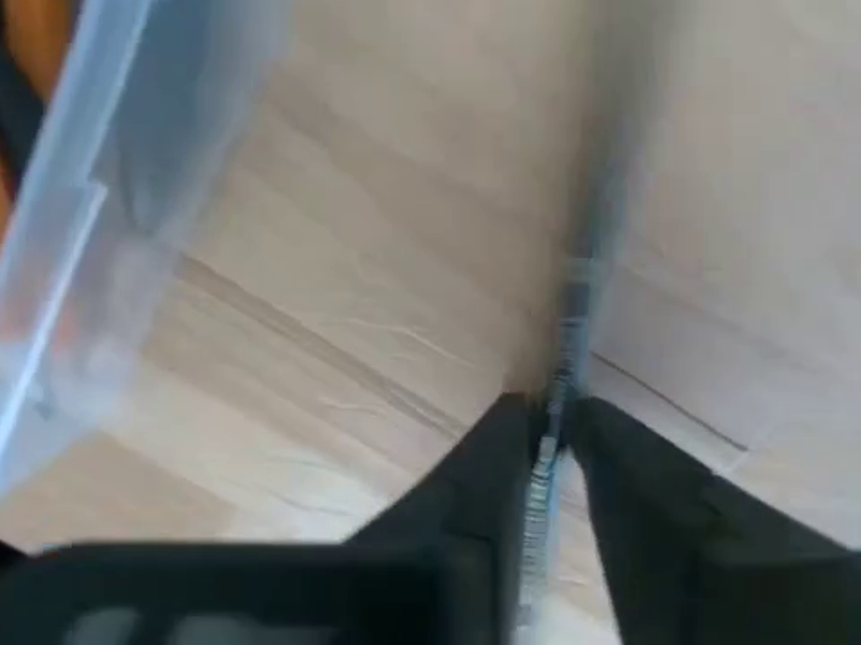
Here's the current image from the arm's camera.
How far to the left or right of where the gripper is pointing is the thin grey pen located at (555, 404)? Left 2 mm.
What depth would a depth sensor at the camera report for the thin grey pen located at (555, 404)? Roughly 92 mm.
